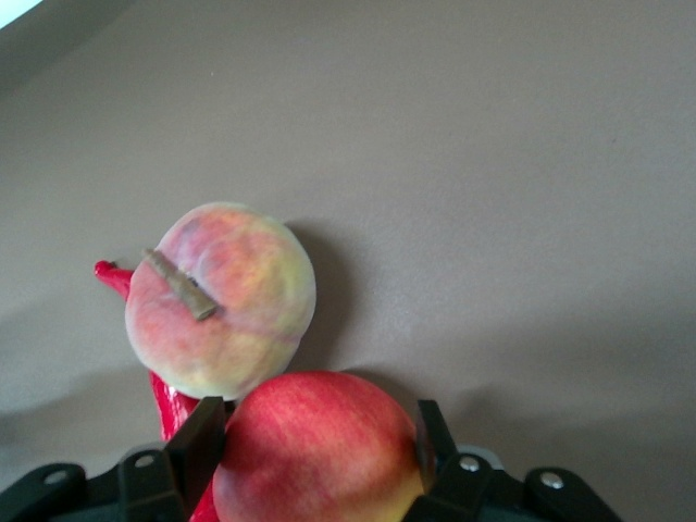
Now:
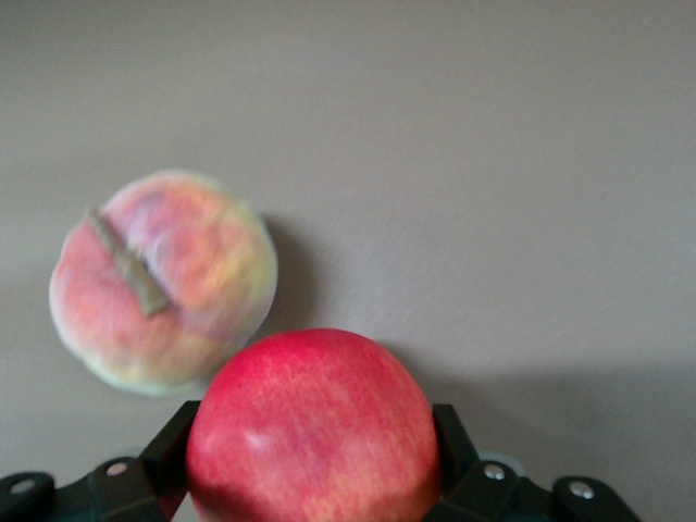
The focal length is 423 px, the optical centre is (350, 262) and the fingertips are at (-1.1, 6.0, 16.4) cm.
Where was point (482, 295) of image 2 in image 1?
[515, 261]
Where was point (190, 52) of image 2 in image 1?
[197, 94]
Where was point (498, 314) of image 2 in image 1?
[534, 276]
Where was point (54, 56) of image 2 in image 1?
[83, 124]
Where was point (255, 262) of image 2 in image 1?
[285, 260]
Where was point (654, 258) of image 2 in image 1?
[676, 191]
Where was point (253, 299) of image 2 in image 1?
[291, 295]
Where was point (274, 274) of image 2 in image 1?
[310, 273]
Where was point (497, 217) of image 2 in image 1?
[514, 185]
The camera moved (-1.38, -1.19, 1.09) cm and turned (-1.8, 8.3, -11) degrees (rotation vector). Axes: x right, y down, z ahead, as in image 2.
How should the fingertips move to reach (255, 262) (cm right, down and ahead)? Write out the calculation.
In image 1: (285, 260)
Lens distortion: small
With the camera's turn undone = (285, 260) rotated by (1.8, -8.3, 11) degrees = (224, 228)
Shift in y = 228 - 262 = -34 px
Pixels from centre = 228 - 262 = -34 px
Depth = (focal length × move down - pixels from centre × move ahead) / shift = (423 × (-1.19) - (-34) × 1.09) / (-34) = (-503.37 - (-37.06)) / (-34) = -466.31 / (-34) = 13.7 cm
Right of the camera = (x - centre x) × depth / focal length = (255 - 350) × 13.7 / 423 = -3.1 cm
Down from the camera = (y - centre y) × depth / focal length = (262 - 262) × 13.7 / 423 = 0.0 cm
Offset = (right, down, depth) - fingertips = (-3.1, 0.0, 13.7) - (-1.1, 6.0, 16.4) = (-2.0, -6.0, -2.7) cm
Is that point where the fingertips would close? no
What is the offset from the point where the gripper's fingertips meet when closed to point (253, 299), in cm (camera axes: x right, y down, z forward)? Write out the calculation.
In image 1: (291, 295)
Lens distortion: small
With the camera's turn undone = (291, 295) rotated by (1.8, -8.3, 11) degrees = (223, 264)
Shift in y = 264 - 299 = -35 px
Pixels from centre = 264 - 262 = 2 px
Depth = (focal length × move down - pixels from centre × move ahead) / shift = (423 × (-1.19) - 2 × 1.09) / (-35) = (-503.37 - 2.18) / (-35) = -505.55 / (-35) = 14.4 cm
Right of the camera = (x - centre x) × depth / focal length = (253 - 350) × 14.4 / 423 = -3.3 cm
Down from the camera = (y - centre y) × depth / focal length = (299 - 262) × 14.4 / 423 = 1.3 cm
Offset = (right, down, depth) - fingertips = (-3.3, 1.3, 14.4) - (-1.1, 6.0, 16.4) = (-2.2, -4.7, -2.0) cm
Is that point where the fingertips would close? no
